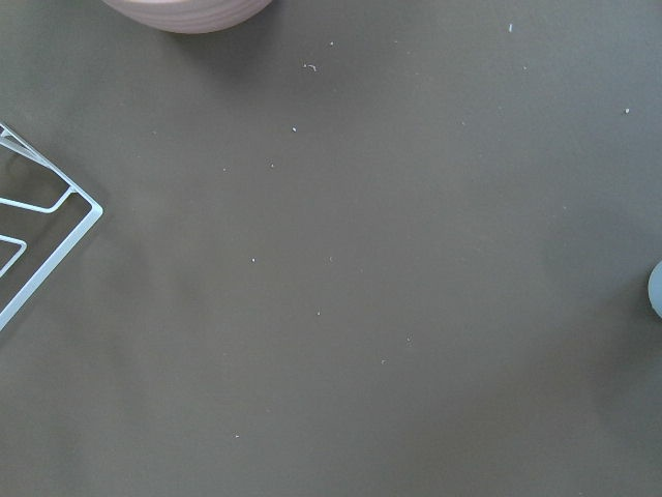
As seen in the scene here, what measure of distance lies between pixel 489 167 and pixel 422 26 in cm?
13.1

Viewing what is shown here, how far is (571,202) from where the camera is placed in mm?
371

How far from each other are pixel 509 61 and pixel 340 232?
0.641ft

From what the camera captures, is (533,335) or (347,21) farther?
(347,21)

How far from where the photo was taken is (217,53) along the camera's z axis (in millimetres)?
402

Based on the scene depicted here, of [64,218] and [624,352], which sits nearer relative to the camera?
[624,352]

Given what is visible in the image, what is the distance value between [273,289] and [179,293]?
0.07 m

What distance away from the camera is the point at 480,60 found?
39.1cm

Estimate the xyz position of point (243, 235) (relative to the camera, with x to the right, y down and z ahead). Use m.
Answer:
(-0.069, -0.012, 0.379)

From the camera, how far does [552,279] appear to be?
1.192 feet

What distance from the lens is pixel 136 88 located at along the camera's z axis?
1.316 feet

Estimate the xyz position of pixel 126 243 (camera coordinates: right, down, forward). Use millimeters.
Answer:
(-163, -6, 383)

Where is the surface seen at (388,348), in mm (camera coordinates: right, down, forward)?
(43, 73, 362)

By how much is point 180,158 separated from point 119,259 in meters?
0.09

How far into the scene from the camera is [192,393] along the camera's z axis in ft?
1.19

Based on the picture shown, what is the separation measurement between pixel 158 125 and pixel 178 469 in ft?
0.88

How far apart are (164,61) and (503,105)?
0.28 metres

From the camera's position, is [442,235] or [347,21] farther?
[347,21]

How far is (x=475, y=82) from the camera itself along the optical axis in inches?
15.29

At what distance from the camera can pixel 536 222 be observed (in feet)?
1.21

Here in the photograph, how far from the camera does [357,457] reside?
35.1cm
